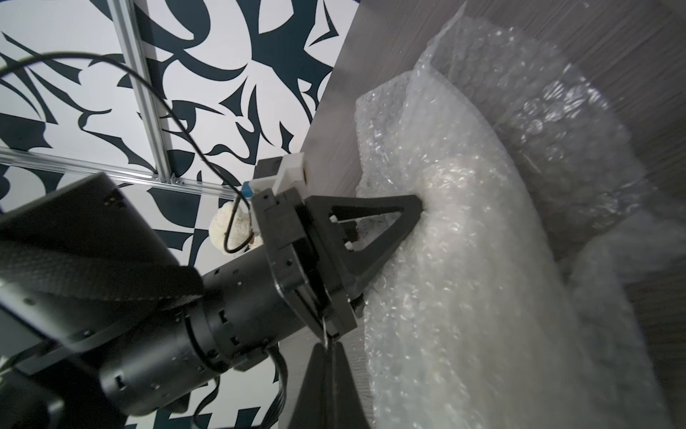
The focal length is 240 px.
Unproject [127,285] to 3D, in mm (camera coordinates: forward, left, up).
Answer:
(99, 84, -26)

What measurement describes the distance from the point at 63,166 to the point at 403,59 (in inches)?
37.98

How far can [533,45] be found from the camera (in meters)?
0.150

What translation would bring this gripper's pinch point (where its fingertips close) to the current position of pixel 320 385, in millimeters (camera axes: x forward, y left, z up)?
(-24, 4, 4)

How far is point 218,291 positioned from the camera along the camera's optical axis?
12.8 centimetres

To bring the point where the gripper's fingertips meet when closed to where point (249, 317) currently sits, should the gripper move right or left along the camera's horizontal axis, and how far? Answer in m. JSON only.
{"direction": "left", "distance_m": 0.043}

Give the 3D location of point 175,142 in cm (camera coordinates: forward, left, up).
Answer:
(70.8, 45.8, 20.3)

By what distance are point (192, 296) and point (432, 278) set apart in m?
0.121

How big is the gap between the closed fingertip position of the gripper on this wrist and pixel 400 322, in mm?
42

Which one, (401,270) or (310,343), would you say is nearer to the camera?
(401,270)

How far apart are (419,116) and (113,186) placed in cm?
17.8

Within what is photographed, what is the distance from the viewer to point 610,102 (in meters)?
0.116

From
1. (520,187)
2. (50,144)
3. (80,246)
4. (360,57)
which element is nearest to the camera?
(80,246)

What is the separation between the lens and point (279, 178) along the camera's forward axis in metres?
0.183

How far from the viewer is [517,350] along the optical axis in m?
0.097

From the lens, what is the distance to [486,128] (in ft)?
0.478

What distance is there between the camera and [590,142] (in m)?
0.121

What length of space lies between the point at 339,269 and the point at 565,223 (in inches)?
4.79

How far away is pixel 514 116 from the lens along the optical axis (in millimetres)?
155

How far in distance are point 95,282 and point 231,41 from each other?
1.832 feet

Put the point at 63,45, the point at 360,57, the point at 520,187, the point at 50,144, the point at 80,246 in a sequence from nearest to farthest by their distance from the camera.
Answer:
the point at 80,246 → the point at 520,187 → the point at 360,57 → the point at 63,45 → the point at 50,144

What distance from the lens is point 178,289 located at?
116 millimetres

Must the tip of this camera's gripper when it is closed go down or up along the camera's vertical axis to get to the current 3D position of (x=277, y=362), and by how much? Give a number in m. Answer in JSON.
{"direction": "down", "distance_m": 0.025}

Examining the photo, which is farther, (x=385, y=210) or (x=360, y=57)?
(x=360, y=57)

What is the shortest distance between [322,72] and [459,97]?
483mm

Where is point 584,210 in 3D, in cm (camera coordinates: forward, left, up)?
(12.1, -12.7, 0.3)
